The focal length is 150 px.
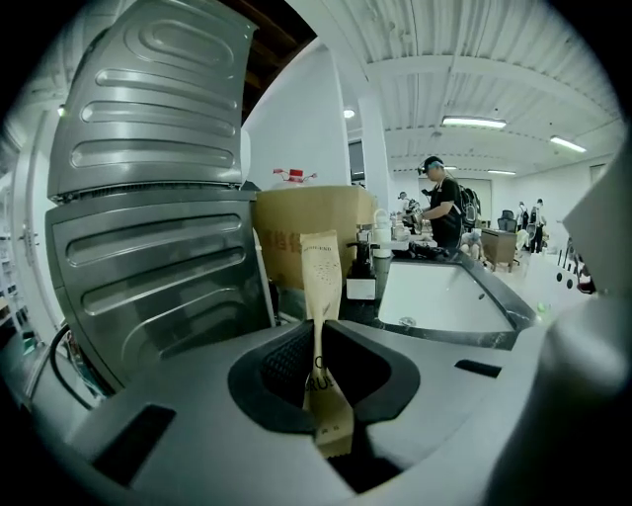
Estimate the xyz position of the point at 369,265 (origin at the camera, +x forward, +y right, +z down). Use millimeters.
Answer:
(338, 126, 35)

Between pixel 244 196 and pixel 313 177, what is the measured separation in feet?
1.264

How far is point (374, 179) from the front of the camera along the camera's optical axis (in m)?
1.704

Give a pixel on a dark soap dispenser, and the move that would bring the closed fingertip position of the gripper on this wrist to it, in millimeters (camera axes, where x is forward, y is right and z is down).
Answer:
(360, 269), offset (227, 96, -10)

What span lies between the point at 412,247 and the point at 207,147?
834mm

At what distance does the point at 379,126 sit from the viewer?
4.903 ft

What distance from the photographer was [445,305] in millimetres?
280

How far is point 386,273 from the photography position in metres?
0.511

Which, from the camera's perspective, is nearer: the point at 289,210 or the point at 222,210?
the point at 222,210

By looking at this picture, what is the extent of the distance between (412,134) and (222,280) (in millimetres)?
4414

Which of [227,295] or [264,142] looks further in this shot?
[264,142]

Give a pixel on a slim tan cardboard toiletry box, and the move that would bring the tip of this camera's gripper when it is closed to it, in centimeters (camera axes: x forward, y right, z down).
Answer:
[323,287], offset (1.0, -0.2, -2.4)

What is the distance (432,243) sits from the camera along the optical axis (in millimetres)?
1121

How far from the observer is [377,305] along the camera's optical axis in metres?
0.326

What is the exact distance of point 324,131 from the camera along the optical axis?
3.267ft

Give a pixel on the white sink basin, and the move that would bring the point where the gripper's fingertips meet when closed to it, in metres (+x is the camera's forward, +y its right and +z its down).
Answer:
[435,296], offset (0.214, 0.309, 0.069)

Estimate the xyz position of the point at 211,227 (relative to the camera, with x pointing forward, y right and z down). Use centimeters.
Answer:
(32.9, -26.2, -5.7)

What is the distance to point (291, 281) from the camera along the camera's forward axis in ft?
2.320

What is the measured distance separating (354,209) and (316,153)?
2.838 ft

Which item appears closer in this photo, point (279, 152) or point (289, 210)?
point (289, 210)
